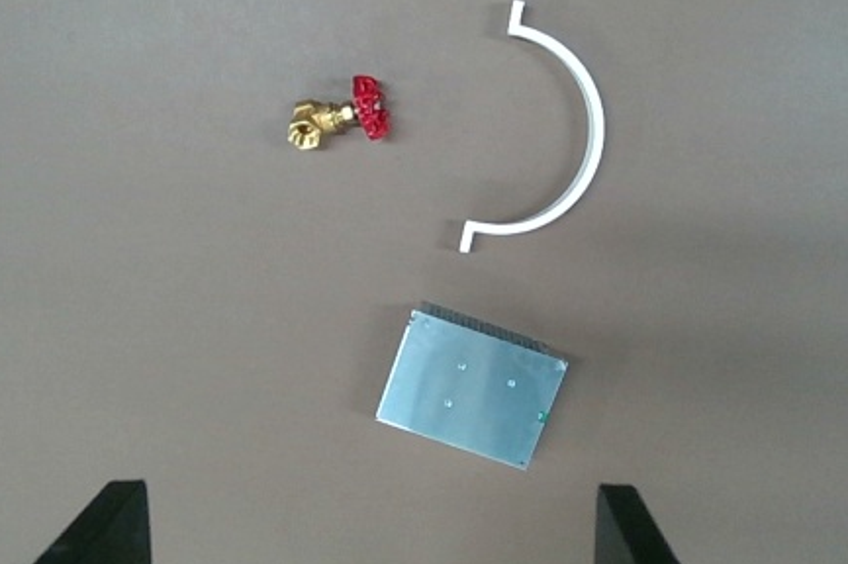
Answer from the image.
end effector to the grey box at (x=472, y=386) axial - 0.44 metres
the grey box offset left or right of the jaws - right 0.05 metres
